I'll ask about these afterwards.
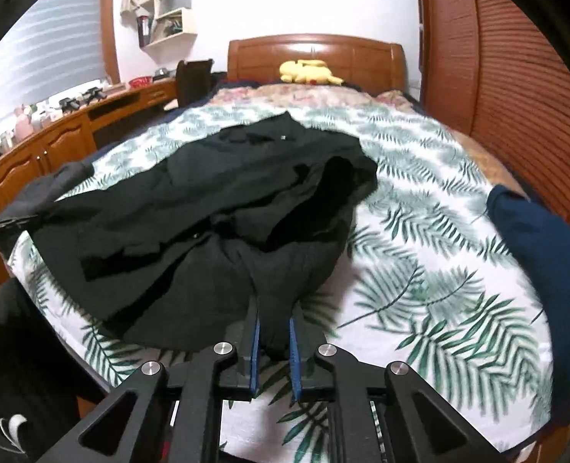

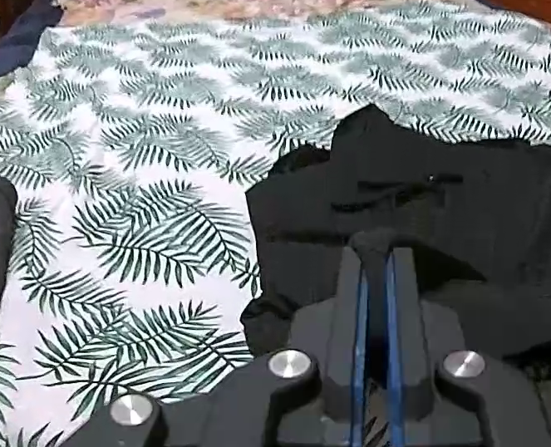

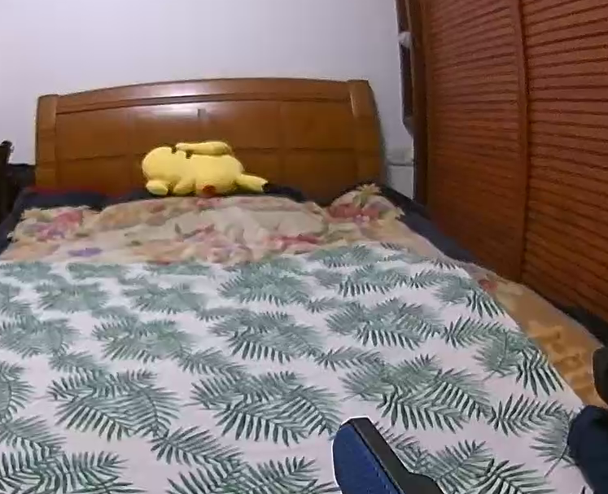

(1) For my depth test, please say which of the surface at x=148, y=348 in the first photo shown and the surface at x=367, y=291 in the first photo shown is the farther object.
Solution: surface at x=367, y=291 in the first photo shown
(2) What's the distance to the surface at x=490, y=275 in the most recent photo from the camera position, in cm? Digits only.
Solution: 95.0
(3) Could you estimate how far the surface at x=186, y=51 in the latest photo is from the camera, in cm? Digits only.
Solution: 202.5
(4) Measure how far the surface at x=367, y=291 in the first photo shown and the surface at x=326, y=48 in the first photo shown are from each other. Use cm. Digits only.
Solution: 197.7
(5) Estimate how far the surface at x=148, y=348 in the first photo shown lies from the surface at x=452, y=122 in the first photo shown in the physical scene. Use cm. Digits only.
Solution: 139.3
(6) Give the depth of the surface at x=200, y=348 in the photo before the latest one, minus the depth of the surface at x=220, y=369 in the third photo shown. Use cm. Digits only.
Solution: -31.9
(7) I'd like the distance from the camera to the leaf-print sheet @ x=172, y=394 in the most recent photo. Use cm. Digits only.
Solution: 62.7
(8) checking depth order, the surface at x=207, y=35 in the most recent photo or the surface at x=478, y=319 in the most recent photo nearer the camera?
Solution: surface at x=478, y=319 in the most recent photo
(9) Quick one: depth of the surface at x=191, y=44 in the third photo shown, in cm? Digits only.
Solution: 202.2
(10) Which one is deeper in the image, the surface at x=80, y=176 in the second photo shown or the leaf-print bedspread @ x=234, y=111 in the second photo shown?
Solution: leaf-print bedspread @ x=234, y=111 in the second photo shown
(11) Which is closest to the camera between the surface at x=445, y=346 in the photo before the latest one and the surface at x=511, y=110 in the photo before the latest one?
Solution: surface at x=445, y=346 in the photo before the latest one
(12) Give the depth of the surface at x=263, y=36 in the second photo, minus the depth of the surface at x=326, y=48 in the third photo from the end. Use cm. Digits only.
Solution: -32.7
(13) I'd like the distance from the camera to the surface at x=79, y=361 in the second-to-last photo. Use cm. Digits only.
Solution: 36.6
